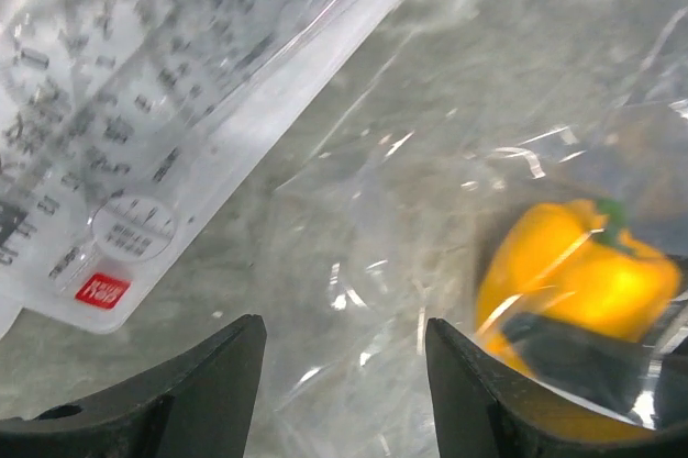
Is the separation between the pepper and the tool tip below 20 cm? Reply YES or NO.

YES

